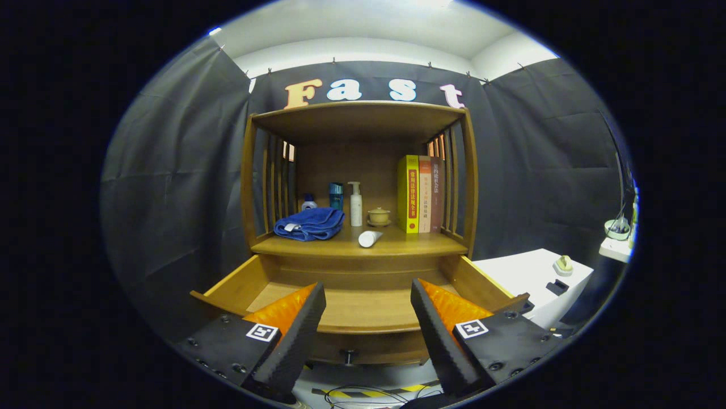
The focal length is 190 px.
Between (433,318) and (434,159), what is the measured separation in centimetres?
59.6

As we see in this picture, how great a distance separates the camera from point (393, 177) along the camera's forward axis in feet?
2.480

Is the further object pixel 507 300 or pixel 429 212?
pixel 429 212

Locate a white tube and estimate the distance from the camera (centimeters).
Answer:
(370, 238), 45.3 centimeters

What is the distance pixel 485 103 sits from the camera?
100.3 centimetres

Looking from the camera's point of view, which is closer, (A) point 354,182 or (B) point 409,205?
(B) point 409,205

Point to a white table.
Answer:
[533,279]

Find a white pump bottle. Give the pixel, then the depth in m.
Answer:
(355,204), 0.727 m

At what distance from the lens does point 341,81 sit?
962 millimetres

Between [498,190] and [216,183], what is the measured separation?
6.000ft

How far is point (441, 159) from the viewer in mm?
581

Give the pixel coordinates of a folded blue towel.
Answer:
(309, 224)

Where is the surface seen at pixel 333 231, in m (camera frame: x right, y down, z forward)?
(-0.107, 0.068, 0.559)

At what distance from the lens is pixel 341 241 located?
0.521m

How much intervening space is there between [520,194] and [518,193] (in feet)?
0.099

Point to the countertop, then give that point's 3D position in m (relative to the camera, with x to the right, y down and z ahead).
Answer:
(397, 244), at (0.077, 0.100, 0.491)

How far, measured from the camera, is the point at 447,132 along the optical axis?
533mm

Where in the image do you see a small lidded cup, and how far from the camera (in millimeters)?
[379,217], 695 millimeters

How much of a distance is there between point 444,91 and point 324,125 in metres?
1.107

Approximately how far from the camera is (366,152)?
0.744 m

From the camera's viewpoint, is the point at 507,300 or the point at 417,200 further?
the point at 417,200

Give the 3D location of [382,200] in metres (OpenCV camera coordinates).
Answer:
(0.055, -0.057, 0.767)

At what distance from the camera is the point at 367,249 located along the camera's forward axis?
455mm
